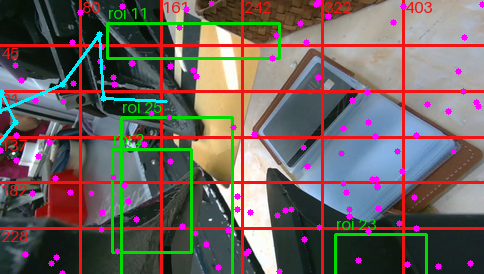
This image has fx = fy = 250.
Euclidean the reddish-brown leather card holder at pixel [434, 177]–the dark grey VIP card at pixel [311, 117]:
9.8 cm
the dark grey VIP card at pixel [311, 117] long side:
8.5 cm
